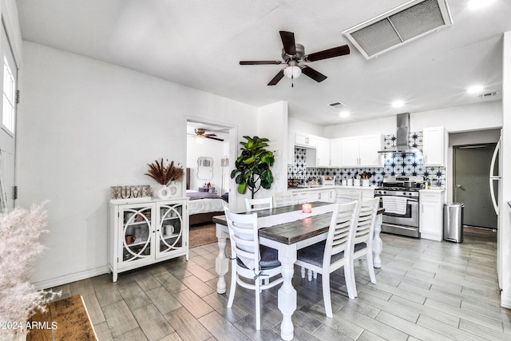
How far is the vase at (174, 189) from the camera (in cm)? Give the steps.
Opposite edges: (175, 181), (175, 197)
Actual size ≈ 22.5 cm
Size in pixels = 197 - 181 = 16 px
Focal length ≈ 230 px
Depth = focal length · actual size / size in pixels = 230 · 22.5 / 16 = 323.4 cm
